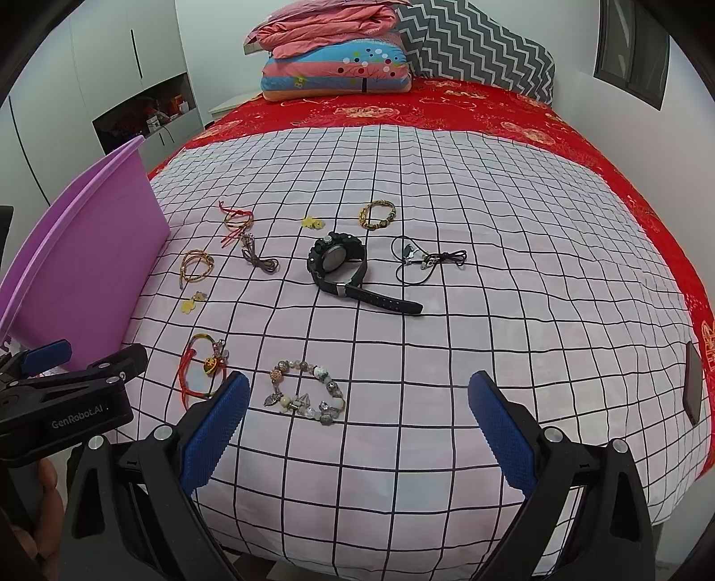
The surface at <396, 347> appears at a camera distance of 25.8 cm.
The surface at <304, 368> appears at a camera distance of 25.0 cm.
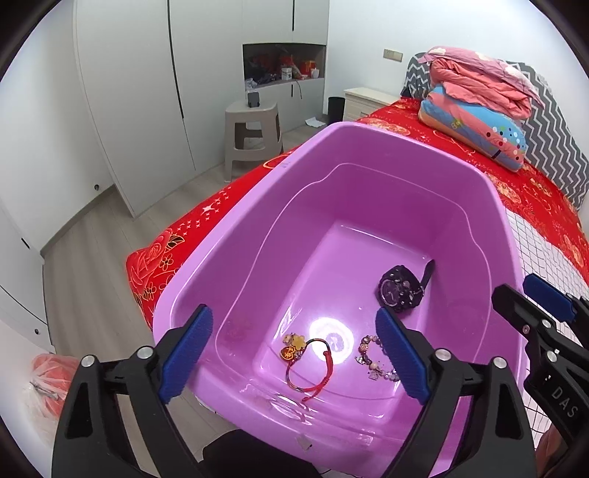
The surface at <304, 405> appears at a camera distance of 22.1 cm.
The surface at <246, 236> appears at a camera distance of 17.5 cm.
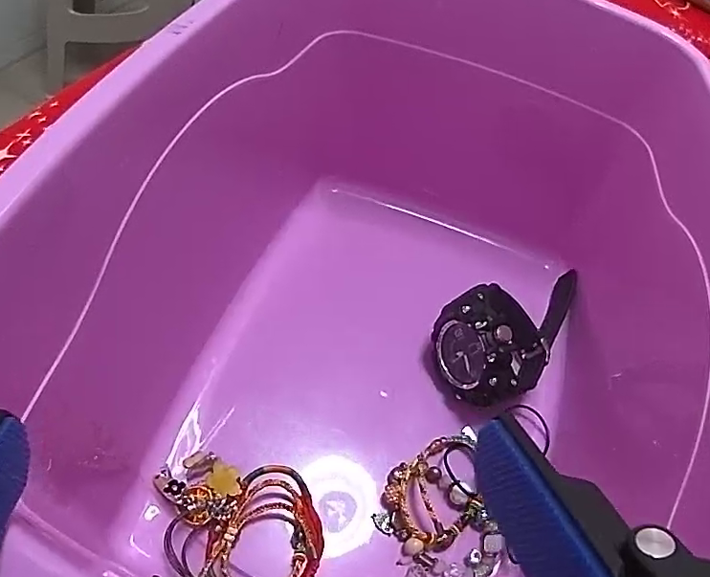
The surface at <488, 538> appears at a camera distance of 28.5 cm.
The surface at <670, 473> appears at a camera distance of 19.5 cm.
